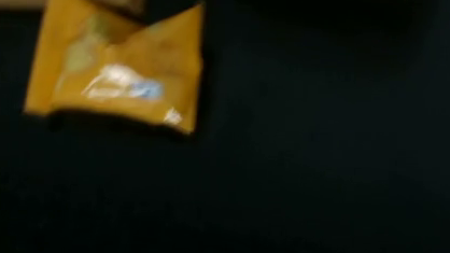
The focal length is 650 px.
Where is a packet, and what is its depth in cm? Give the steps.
Location: (100, 64)
Edges: (36, 48), (201, 69)
Apparent size = sqrt((201 - 36)^2 + (69 - 48)^2) = 166 px
Actual size ≈ 9.1 cm
Depth = focal length * actual size / apparent size = 650 * 9.1 / 166 = 35.6 cm
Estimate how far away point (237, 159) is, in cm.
36.1
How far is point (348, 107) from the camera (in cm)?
37.6
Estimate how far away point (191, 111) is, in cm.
36.7
